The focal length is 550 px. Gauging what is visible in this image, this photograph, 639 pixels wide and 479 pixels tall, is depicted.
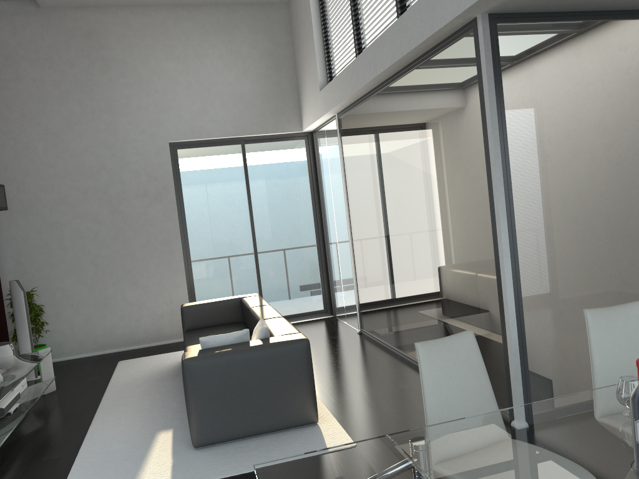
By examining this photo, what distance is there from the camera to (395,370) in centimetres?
519

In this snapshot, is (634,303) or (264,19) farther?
(264,19)

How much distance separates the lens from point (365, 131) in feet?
19.0

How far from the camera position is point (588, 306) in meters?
3.76

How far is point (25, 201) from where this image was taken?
7.02 meters

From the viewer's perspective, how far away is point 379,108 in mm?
5365

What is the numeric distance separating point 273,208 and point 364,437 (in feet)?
15.1

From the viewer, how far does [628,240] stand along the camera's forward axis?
3.83 meters

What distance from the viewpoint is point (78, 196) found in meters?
7.17

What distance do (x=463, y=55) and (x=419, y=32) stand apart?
44cm

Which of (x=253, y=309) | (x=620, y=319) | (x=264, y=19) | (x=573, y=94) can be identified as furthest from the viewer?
(x=264, y=19)

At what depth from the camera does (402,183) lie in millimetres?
5044

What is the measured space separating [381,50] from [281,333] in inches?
99.7

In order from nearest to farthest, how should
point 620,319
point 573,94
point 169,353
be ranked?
point 620,319 < point 573,94 < point 169,353

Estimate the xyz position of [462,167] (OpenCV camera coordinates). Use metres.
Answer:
(1.02, -0.52, 3.96)

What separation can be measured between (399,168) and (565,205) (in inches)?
66.6

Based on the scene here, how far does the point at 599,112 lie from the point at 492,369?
75.1 inches

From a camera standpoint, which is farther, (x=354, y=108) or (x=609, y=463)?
(x=354, y=108)

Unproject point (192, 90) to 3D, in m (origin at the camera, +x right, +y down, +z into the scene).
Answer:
(-1.72, -2.01, 7.48)

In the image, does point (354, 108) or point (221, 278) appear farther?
point (221, 278)

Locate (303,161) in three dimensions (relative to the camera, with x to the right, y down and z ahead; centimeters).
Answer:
(-23, -112, 801)

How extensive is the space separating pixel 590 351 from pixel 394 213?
2846mm

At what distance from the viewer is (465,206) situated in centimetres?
399
